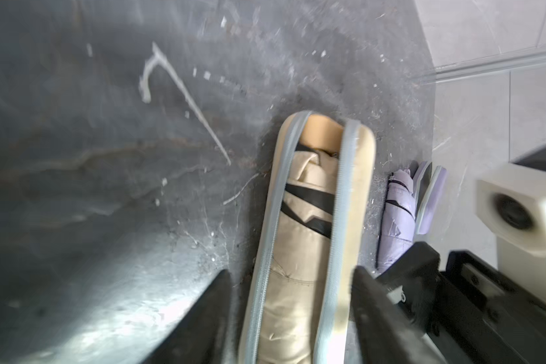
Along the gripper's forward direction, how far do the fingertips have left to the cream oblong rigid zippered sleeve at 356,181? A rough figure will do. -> 5 cm
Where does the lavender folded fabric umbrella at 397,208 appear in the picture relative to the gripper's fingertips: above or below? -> above
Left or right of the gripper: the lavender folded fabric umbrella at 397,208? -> right
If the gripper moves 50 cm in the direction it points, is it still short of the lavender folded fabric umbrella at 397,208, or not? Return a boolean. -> false
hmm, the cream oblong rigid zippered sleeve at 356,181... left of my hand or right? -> right
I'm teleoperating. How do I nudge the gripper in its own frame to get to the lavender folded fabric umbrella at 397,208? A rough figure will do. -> 16 cm to the right; 13 cm down; 21 cm forward
